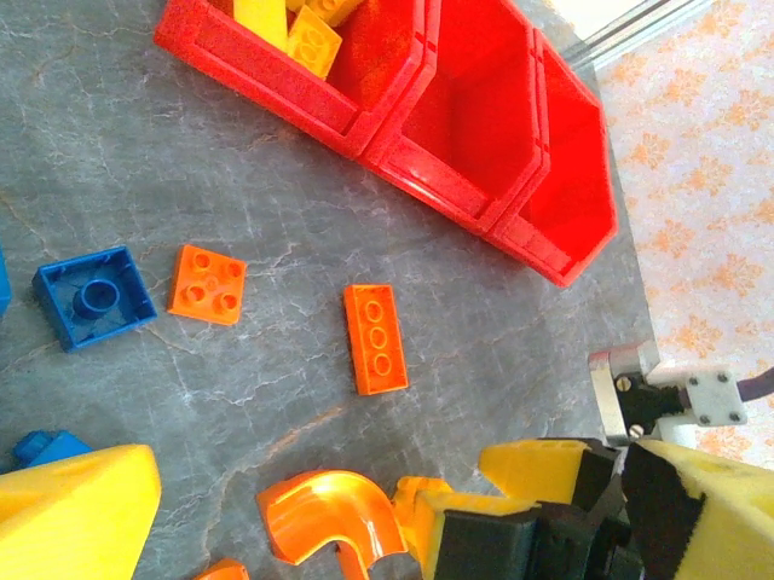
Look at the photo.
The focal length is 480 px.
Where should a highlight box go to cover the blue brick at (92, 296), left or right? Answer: left
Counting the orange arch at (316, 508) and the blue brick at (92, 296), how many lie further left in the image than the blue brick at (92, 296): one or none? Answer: none
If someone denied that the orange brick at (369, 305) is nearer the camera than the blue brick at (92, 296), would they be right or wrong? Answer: right
